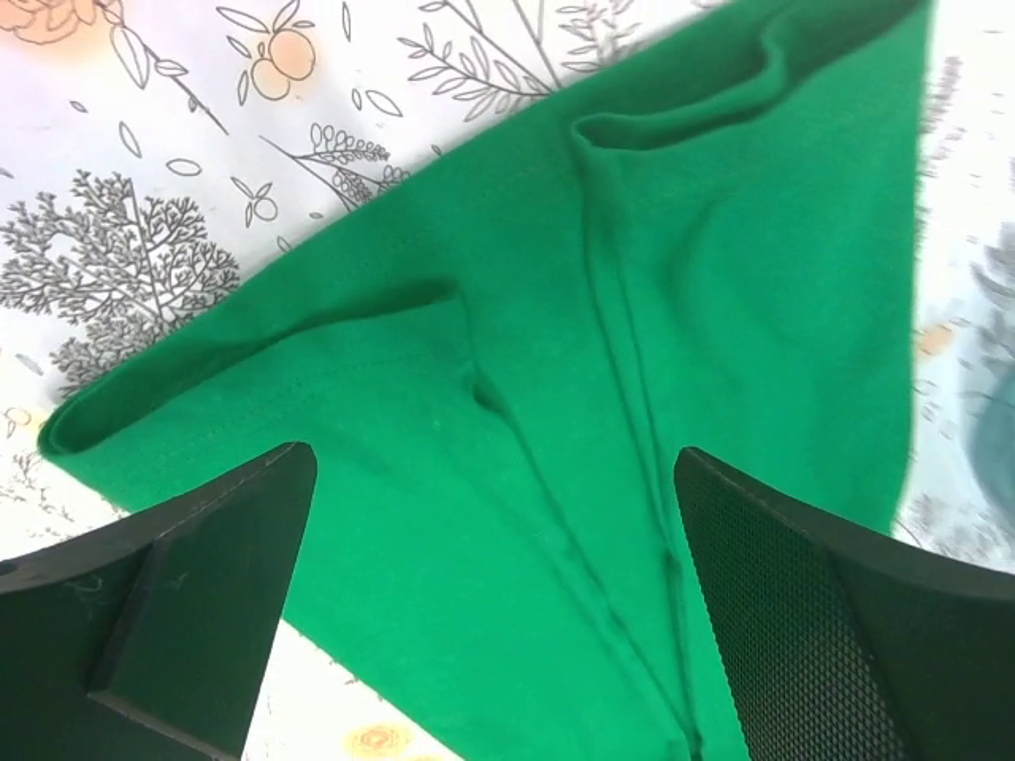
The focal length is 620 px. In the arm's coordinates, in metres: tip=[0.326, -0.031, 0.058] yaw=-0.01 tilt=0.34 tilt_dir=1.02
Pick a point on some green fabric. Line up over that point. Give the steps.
Green fabric: pixel (660, 265)
Spot straight below the gripper: (464, 367)
Offset right in the image ≈ 0.052 m
Offset up in the image ≈ 0.033 m
Image right, in the arm's axes = (cos(yaw), sin(yaw)) = (cos(-0.01), sin(-0.01)) = (1.000, -0.010)
Image up, in the arm's axes = (-sin(yaw), cos(yaw)) = (0.010, 1.000)
Move = offset right * image right + offset up * image up = 0.052 * (1.000, -0.010) + 0.033 * (0.010, 1.000) = (0.052, 0.032) m
Target = tip + move = (0.326, -0.031) + (0.052, 0.032) = (0.378, 0.001) m
Length of the move = sqrt(0.052^2 + 0.032^2) = 0.061 m
Lined up before the move (within 0.02 m)? 0.061 >= 0.02, so no
